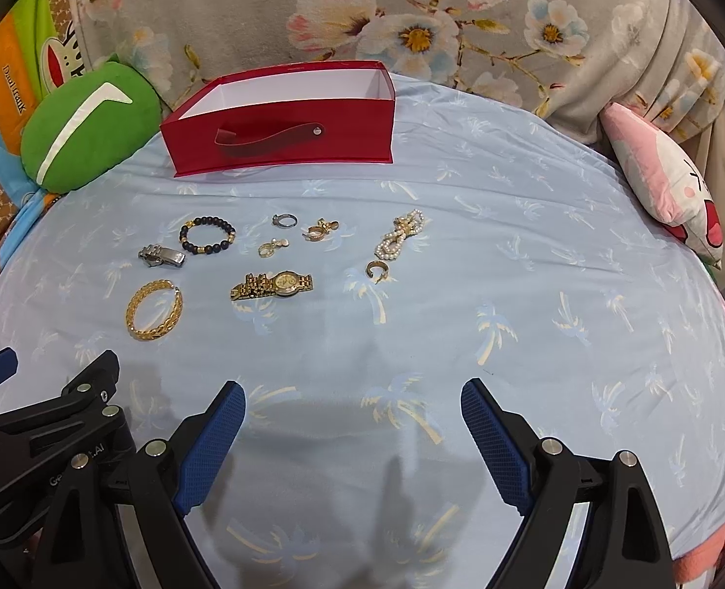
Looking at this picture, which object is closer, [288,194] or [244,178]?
[288,194]

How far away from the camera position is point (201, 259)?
254mm

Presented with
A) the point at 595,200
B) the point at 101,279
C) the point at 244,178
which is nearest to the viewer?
the point at 101,279

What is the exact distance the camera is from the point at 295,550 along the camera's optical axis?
11.7 centimetres

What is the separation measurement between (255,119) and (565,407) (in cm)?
43.6

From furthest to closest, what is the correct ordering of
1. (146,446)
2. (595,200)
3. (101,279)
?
(595,200) → (101,279) → (146,446)

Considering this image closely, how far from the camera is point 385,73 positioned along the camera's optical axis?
1.367ft

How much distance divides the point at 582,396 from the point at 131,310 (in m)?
0.38

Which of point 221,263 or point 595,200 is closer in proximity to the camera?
point 221,263

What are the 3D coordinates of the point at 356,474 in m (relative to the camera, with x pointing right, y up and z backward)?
(-0.003, -0.101, -0.149)

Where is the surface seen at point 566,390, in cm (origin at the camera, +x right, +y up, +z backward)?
(15.3, -7.0, -18.1)

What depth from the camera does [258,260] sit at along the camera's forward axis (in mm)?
254

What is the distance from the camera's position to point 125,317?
0.680ft

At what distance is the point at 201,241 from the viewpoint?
0.27 m

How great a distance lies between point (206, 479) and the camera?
0.226 ft

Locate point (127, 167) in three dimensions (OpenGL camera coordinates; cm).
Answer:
(-44.9, 25.2, -41.6)

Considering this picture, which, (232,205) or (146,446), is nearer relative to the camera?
(146,446)

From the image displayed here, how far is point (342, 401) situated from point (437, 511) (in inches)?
3.53

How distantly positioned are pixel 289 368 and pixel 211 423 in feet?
0.36

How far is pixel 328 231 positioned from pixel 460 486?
0.770 feet

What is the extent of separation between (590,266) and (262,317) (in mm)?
343

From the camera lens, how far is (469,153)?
1.398 ft

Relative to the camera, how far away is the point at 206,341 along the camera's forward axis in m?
0.20
